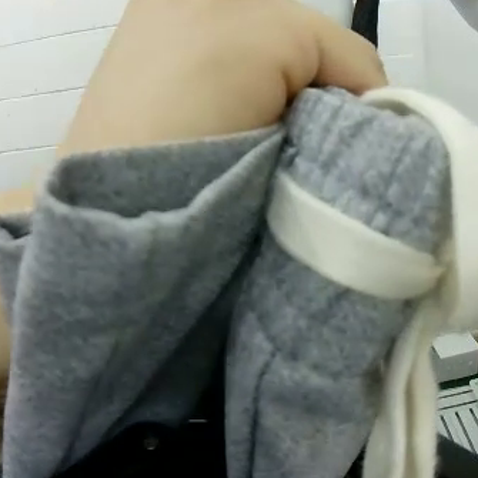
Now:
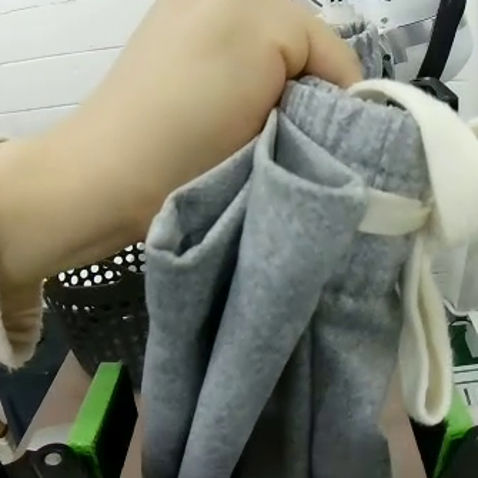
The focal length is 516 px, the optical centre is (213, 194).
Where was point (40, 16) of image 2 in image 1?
out of view
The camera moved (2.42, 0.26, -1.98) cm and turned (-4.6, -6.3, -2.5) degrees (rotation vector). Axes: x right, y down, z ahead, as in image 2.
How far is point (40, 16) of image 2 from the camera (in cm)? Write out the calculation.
Match in image 1: out of view, so can't triangulate
Depth: about 170.2 cm
